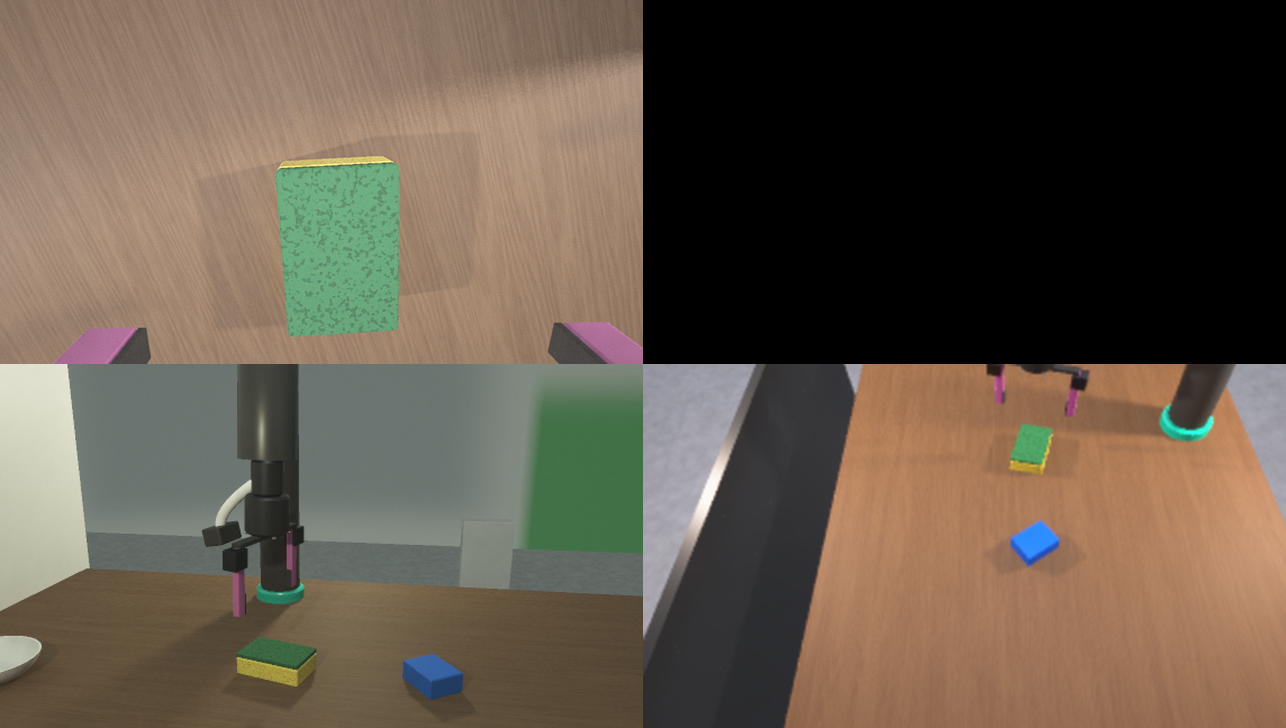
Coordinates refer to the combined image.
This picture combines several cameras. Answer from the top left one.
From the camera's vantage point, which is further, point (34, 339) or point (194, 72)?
point (34, 339)

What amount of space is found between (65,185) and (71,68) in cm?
6.5

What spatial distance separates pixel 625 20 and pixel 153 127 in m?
0.262

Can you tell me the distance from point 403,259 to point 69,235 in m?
0.200

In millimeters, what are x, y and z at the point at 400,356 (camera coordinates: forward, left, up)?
(203, -52, -117)

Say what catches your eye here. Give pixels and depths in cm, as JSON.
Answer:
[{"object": "sponge", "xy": [339, 244], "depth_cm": 15.2}]

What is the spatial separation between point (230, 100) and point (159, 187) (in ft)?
0.214

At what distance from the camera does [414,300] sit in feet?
0.638

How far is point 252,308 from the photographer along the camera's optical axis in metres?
0.192

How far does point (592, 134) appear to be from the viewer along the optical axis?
0.576 feet

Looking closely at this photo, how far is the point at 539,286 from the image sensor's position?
19.5 centimetres

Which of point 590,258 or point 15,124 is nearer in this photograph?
point 15,124

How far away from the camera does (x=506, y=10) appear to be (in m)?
0.160

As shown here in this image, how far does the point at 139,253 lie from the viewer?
7.18 inches

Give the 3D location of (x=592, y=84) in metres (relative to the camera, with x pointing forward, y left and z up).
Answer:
(0.170, -0.151, 0.054)

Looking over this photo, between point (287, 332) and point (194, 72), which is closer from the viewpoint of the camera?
point (194, 72)

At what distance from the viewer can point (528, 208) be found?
0.603 ft

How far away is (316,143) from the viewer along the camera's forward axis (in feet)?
0.564
